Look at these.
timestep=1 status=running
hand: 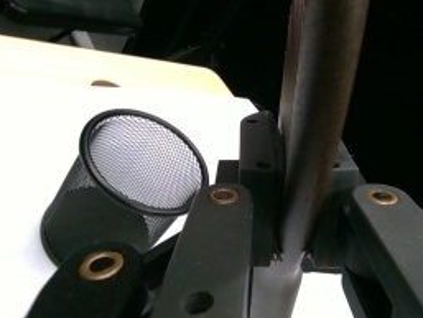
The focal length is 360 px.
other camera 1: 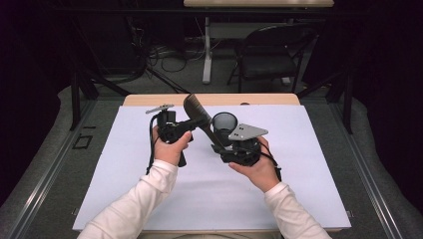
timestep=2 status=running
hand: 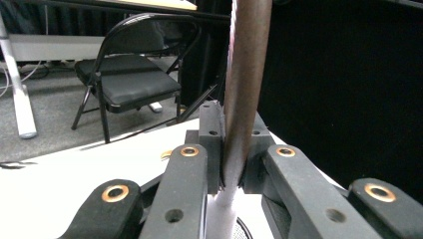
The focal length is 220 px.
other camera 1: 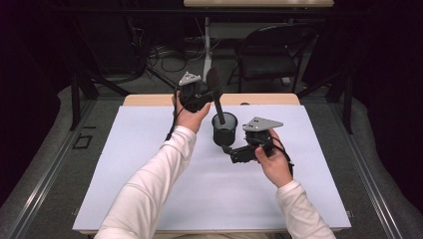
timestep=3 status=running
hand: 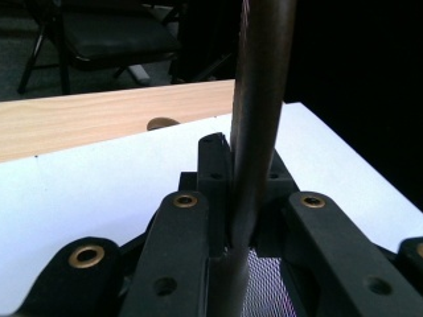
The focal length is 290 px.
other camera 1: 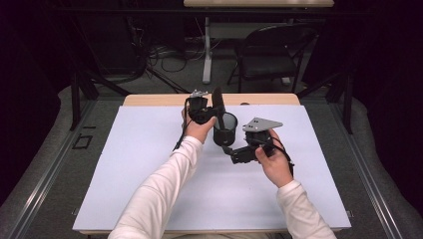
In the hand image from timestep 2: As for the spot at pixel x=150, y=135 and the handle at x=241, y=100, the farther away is the spot at pixel x=150, y=135.
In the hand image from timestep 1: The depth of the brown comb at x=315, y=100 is 2.4 in.
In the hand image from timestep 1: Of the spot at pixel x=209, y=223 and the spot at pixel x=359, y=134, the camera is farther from the spot at pixel x=359, y=134.
